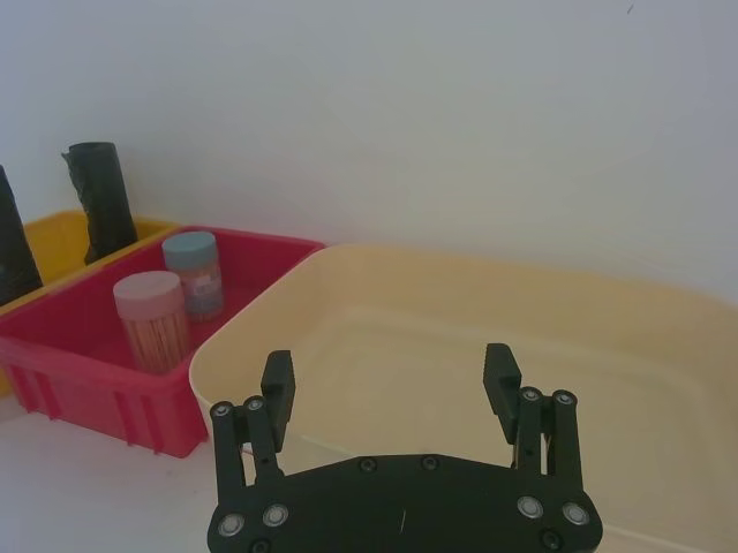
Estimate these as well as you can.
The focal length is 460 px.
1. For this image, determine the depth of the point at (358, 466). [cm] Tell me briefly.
Its depth is about 11.5cm.
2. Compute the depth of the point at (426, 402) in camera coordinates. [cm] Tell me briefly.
Somewhere near 35.8cm.
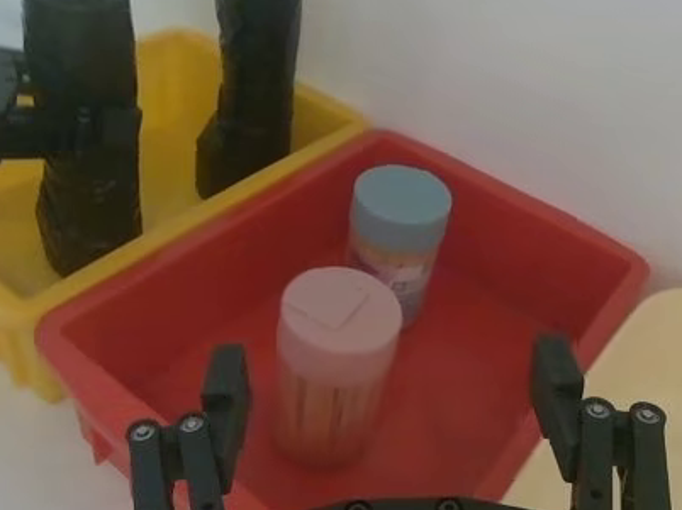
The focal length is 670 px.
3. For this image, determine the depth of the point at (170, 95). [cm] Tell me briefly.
Its depth is about 48.9cm.
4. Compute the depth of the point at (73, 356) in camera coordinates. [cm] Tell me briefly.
Somewhere near 25.3cm.
